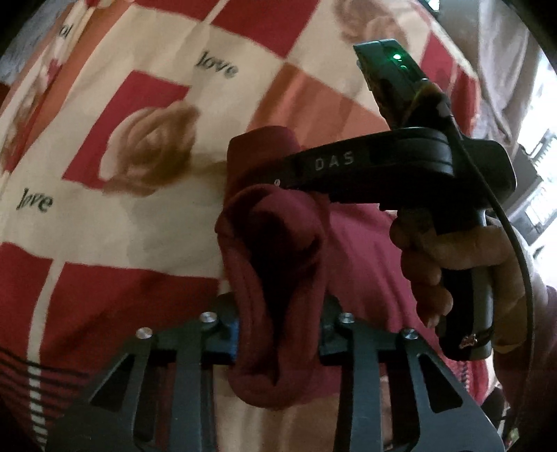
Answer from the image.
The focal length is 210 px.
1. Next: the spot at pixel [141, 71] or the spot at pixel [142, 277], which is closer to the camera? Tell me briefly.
The spot at pixel [142, 277] is closer to the camera.
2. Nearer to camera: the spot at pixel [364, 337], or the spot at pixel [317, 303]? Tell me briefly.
The spot at pixel [364, 337] is closer.
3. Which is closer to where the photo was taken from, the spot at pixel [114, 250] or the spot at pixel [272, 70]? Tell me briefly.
The spot at pixel [114, 250] is the nearer one.
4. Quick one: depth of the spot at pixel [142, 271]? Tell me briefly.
I'd estimate 12.5 cm.
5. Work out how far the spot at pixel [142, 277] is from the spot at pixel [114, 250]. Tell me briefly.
My estimate is 3.2 cm.
